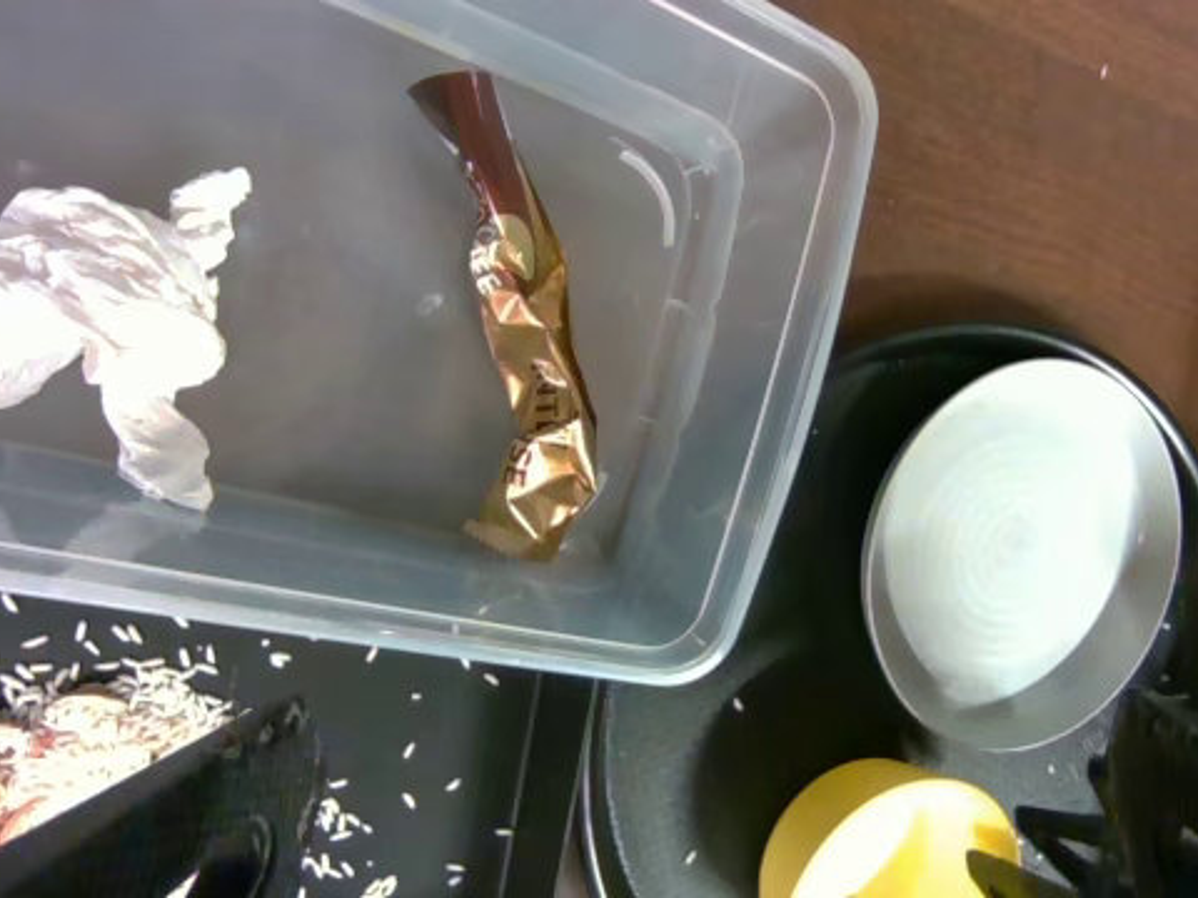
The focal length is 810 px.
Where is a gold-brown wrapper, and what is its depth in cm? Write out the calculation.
Location: (545, 490)
Endpoints: (479, 73), (540, 560)
Span in pixels = sqrt((540 - 479)**2 + (560 - 73)**2) = 491 px
Real span ~ 15.8 cm
Distance = focal length * real span / span in pixels = 810 * 15.8 / 491 = 26.1 cm
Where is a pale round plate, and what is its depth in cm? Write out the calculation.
Location: (1022, 552)
Endpoints: (954, 734), (1092, 367)
Span in pixels = sqrt((1092 - 954)**2 + (734 - 367)**2) = 392 px
Real span ~ 18.6 cm
Distance = focal length * real span / span in pixels = 810 * 18.6 / 392 = 38.4 cm
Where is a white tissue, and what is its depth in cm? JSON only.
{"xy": [83, 283], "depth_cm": 21.0}
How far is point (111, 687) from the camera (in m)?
0.258
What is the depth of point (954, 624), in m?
0.387
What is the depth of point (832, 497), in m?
0.356
